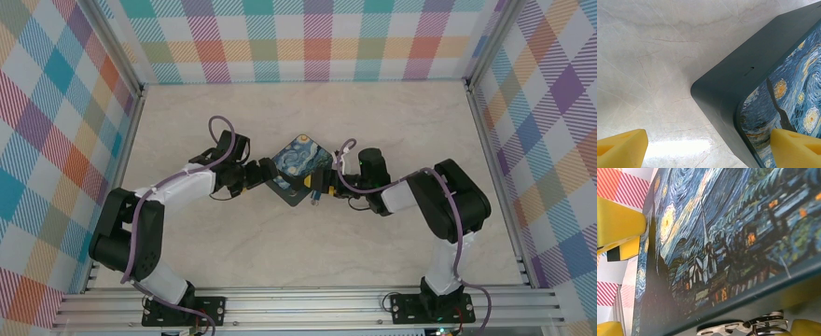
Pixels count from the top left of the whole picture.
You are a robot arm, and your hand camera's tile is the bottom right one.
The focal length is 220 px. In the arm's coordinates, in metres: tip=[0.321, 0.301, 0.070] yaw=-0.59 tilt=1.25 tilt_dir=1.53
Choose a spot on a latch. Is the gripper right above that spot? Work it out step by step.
Latch: at (719, 328)
Where the gripper would land: (706, 331)
Error right in the picture: about 0.021 m
Error up in the picture: about -0.002 m
Picture right, in the arm's axes = (cos(yaw), sin(yaw)) = (cos(-0.59), sin(-0.59)) = (0.831, -0.556)
Picture up, in the arm's axes = (-sin(yaw), cos(yaw)) = (0.556, 0.831)
Move = error right * picture right + error up * picture up = 0.021 * (0.831, -0.556) + (-0.002) * (0.556, 0.831) = (0.016, -0.013) m
Goal = tip + move = (0.321, 0.301) + (0.016, -0.013) = (0.337, 0.288) m
Distance to move = sqrt(0.016^2 + (-0.013)^2) = 0.021 m
Lined up (within 0.02 m)? 0.021 >= 0.02, so no
